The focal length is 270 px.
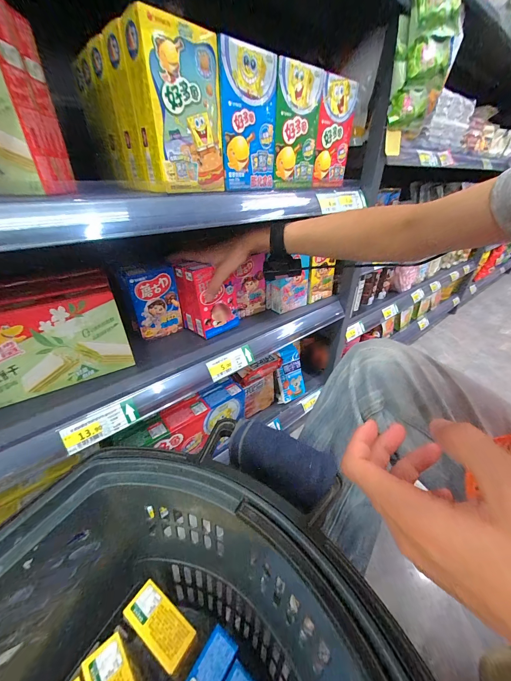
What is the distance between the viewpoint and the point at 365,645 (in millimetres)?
199

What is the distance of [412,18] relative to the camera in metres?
0.393

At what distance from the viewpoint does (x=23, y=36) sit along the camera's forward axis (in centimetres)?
25.1

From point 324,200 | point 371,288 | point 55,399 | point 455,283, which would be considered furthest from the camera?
point 455,283

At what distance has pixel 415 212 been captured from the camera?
0.328 meters

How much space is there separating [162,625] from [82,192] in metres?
0.517

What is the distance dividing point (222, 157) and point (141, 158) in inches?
4.03

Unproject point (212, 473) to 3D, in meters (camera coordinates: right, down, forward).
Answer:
(-0.050, 0.154, 0.309)

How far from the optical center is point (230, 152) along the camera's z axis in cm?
35.3

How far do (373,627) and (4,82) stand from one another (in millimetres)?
542

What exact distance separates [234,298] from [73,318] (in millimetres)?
278

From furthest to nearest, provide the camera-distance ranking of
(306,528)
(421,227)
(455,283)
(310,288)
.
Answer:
(455,283), (310,288), (421,227), (306,528)

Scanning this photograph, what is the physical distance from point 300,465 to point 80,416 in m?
0.309

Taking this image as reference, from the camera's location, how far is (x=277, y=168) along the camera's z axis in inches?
16.22

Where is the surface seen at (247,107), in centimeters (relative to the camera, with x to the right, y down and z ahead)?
(-1.0, -30.2, 34.3)

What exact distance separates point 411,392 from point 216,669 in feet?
1.385

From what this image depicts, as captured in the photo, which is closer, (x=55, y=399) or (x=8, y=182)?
(x=8, y=182)

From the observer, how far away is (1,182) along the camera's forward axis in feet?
0.872

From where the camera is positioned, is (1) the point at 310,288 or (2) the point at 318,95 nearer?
(2) the point at 318,95

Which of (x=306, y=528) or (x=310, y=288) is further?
(x=310, y=288)

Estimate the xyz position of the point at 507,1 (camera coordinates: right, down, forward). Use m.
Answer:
(0.612, -0.825, 0.638)

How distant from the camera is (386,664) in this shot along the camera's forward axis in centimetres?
19.1

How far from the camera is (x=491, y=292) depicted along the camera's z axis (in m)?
2.070
